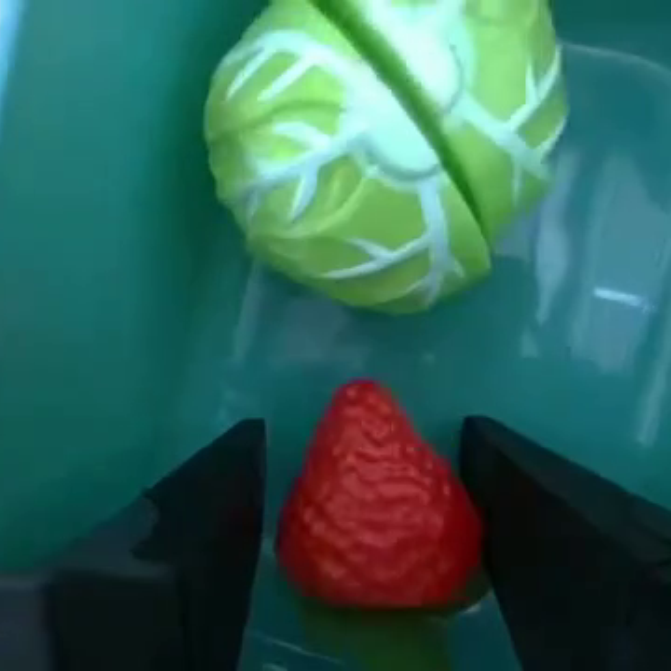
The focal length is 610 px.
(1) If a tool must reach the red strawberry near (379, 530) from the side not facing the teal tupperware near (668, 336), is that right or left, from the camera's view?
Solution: left
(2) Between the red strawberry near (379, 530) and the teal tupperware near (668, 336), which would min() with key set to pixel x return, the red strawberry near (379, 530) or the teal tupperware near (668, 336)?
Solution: the red strawberry
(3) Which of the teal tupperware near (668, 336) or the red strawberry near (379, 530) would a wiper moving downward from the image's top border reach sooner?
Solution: the teal tupperware
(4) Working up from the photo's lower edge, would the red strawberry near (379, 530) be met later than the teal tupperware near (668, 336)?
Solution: no
